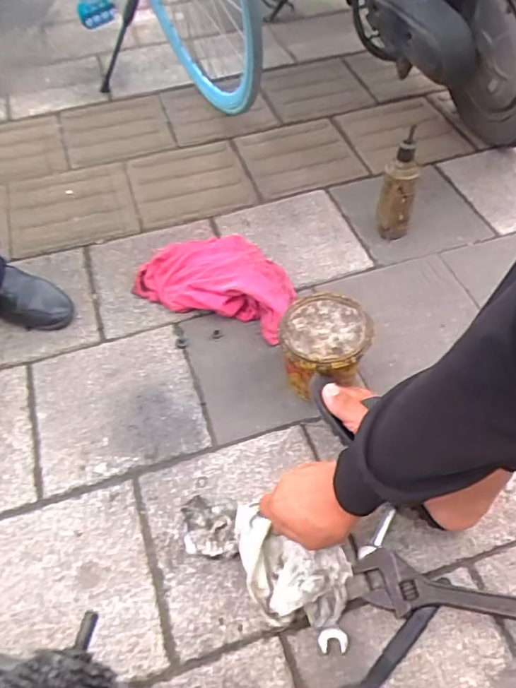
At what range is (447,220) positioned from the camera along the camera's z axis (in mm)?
1038

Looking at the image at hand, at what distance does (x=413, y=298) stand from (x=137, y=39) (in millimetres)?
1038

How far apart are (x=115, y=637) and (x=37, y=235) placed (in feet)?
2.341

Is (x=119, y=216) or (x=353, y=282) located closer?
(x=353, y=282)

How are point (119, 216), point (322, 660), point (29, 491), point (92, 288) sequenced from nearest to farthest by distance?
point (322, 660) → point (29, 491) → point (92, 288) → point (119, 216)

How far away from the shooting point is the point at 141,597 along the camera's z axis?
667 millimetres

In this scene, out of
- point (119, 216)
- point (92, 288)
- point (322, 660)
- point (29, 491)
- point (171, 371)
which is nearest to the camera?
point (322, 660)

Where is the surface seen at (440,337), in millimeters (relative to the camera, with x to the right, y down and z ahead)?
(298, -10, 889)

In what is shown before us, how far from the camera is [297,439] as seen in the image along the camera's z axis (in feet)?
2.583

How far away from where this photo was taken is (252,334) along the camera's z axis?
89.5 cm

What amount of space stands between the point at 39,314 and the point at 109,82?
66.7cm

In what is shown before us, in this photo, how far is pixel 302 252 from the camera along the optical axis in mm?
1012

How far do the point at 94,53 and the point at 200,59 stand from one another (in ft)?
0.918

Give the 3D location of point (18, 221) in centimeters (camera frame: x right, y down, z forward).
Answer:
(-45.9, -23.5, 103.9)

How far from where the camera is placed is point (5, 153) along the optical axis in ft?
3.728

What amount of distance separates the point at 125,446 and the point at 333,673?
1.296 feet

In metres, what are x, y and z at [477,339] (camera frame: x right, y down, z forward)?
(0.149, -0.003, 0.368)

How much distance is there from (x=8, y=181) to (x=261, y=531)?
2.905 feet

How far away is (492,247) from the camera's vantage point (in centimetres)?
100.2

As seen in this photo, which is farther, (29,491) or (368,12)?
(368,12)

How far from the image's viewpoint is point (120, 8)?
4.269ft

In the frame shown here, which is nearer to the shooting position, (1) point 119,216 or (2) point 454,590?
(2) point 454,590

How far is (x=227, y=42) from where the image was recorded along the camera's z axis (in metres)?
1.272
